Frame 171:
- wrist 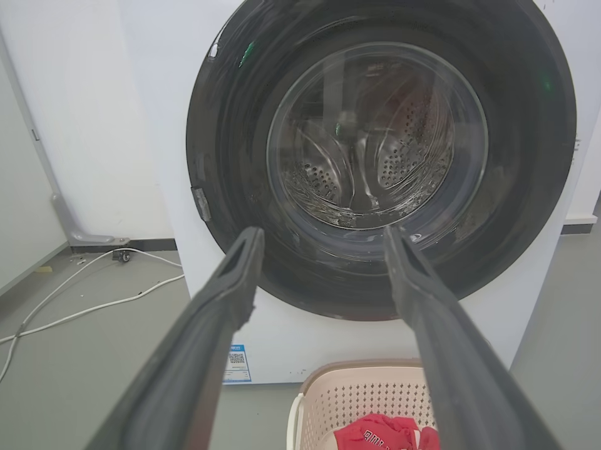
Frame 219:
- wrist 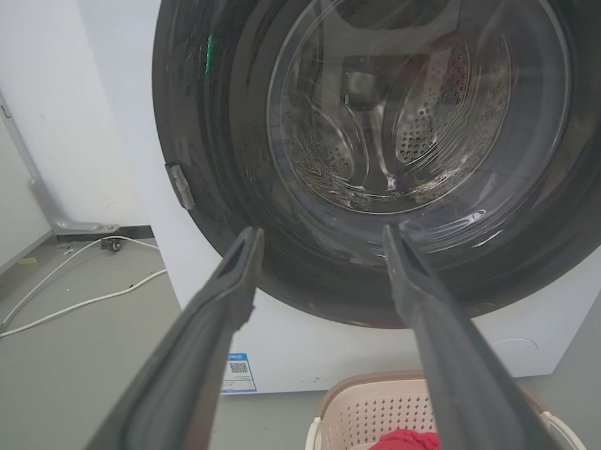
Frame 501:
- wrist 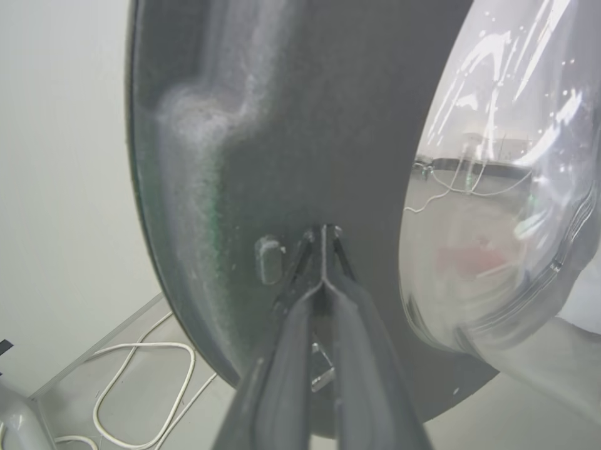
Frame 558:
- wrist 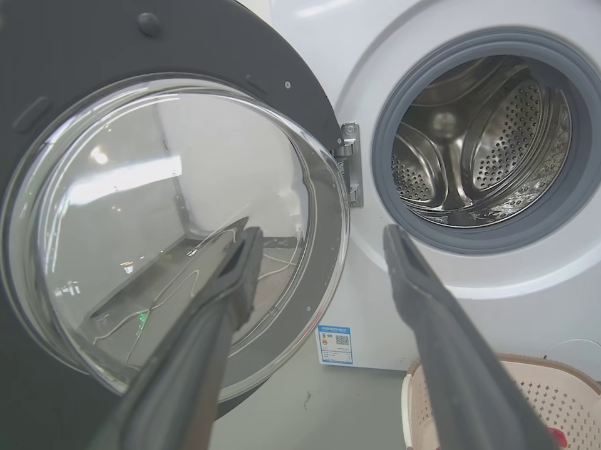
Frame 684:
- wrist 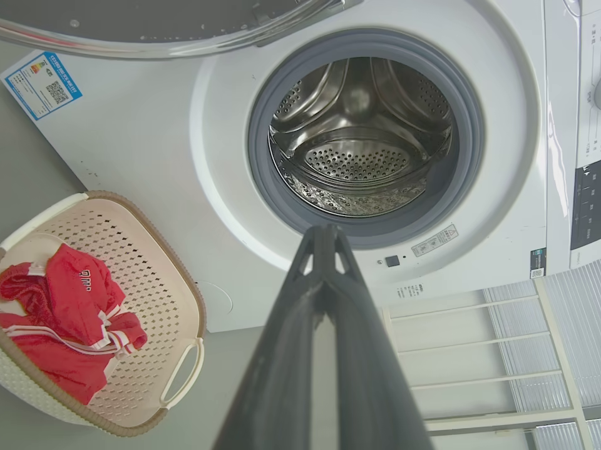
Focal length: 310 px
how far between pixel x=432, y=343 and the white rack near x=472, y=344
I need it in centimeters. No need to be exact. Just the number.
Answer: 25
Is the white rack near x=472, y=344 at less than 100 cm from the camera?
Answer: no
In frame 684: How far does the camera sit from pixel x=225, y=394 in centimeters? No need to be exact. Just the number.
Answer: 78
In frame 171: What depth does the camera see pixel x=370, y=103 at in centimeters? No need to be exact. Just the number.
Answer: 42
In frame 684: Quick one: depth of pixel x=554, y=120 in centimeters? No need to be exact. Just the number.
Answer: 37
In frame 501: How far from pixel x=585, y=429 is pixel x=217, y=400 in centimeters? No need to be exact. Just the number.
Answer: 67
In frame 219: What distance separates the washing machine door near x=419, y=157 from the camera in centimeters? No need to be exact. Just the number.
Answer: 39
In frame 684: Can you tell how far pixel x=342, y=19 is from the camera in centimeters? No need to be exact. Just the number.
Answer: 36
